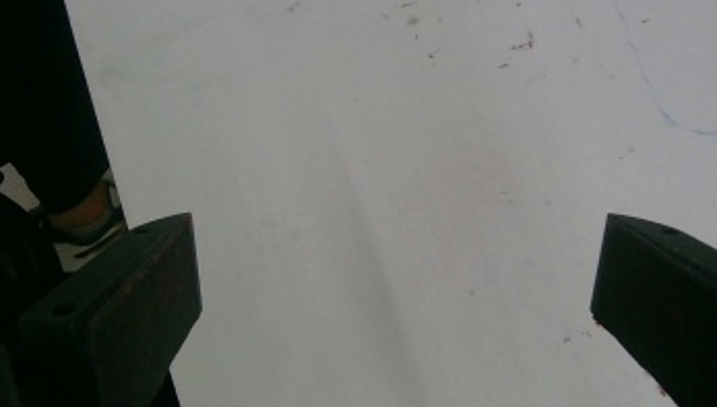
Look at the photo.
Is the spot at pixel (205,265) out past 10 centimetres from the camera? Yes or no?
Yes.
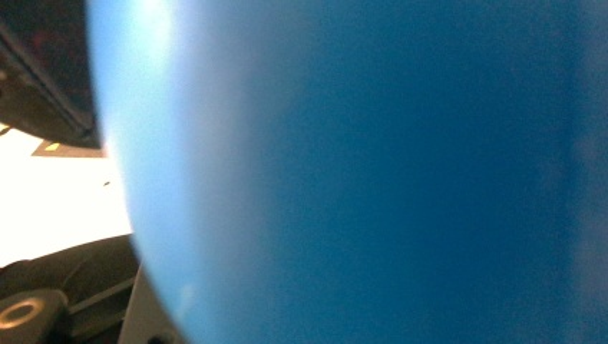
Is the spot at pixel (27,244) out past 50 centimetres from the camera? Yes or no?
Yes.
